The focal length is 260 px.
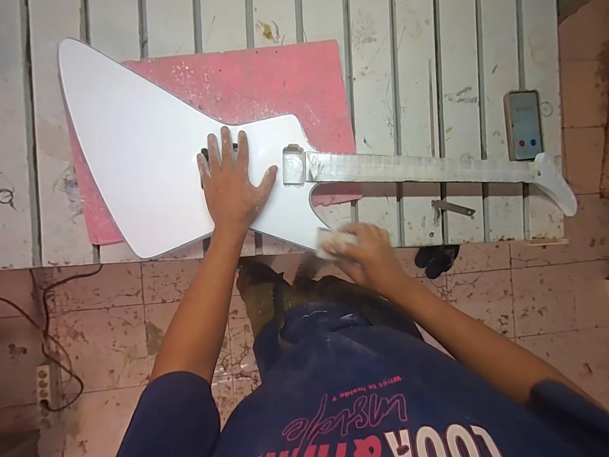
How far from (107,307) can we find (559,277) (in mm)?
2420

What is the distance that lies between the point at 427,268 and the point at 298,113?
3.903 ft

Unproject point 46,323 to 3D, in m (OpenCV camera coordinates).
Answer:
(-1.196, 0.440, 1.184)

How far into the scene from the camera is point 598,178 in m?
1.463

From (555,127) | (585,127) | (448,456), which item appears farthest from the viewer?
(585,127)

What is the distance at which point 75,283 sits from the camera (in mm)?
1211

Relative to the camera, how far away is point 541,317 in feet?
4.750

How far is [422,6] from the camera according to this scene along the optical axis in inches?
22.15

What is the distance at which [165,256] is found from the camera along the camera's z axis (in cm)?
51.1

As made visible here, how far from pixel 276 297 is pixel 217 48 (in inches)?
21.82

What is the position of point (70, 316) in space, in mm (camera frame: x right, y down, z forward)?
(-1109, 418, 1212)

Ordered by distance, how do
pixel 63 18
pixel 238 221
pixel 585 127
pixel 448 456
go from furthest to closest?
pixel 585 127 > pixel 63 18 > pixel 238 221 > pixel 448 456

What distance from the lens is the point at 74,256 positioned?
481 mm

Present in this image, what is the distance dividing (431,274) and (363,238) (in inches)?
45.33

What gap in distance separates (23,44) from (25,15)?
0.173 ft

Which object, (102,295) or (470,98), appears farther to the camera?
(102,295)

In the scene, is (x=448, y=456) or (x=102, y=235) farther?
(x=102, y=235)

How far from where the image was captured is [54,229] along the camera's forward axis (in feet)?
1.590

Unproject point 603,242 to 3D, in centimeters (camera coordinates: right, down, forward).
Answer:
(170.2, 7.8, 145.5)

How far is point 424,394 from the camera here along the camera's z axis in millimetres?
254

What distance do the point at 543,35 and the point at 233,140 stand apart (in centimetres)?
76.1

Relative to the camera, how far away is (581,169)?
1503 millimetres

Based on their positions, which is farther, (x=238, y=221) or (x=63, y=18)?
(x=63, y=18)
